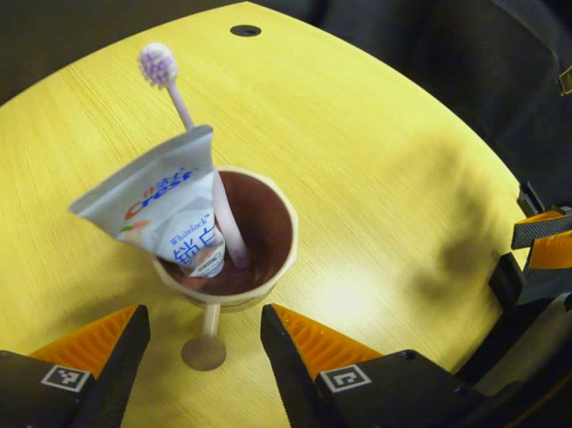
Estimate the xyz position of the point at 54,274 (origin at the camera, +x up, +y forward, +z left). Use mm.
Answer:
(-70, 175, 199)

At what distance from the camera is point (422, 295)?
24.5 cm

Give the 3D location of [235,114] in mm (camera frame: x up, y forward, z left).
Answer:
(124, 278, 51)

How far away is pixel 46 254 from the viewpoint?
0.18 meters

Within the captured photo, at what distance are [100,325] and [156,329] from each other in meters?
0.10

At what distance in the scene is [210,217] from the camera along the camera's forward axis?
115 millimetres

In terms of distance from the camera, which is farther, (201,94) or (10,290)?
(201,94)

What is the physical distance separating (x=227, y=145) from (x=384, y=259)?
7.92 inches

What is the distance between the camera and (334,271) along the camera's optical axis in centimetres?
23.6

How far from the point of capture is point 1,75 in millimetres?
165

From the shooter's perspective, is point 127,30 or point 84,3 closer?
point 84,3

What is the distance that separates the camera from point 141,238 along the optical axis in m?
0.09

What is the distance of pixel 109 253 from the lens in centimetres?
19.6

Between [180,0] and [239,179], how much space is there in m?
0.44

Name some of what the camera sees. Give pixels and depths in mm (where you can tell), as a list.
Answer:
- yellow wooden table [2,235]: 167 mm
- pink toothbrush [167,80]
- round knob [204,351]
- tan cup [259,286]
- white toothpaste tube [161,205]: 87 mm

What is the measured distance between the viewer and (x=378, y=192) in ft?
0.91

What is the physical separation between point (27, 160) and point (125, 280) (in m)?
0.21

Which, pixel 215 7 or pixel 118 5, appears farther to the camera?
pixel 215 7
